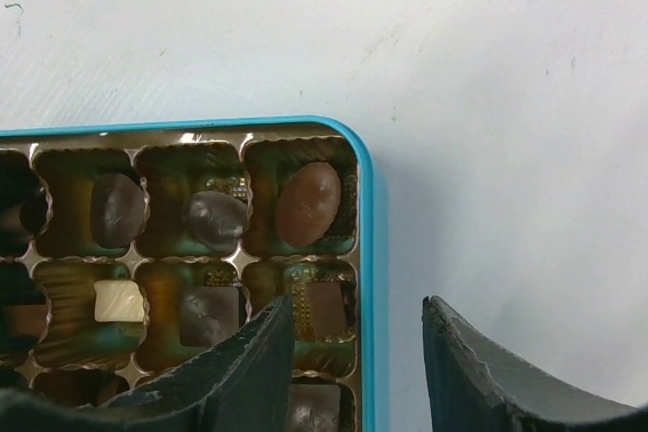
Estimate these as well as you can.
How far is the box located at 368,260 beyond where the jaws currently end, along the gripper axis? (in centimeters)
approx. 2.2 centimeters
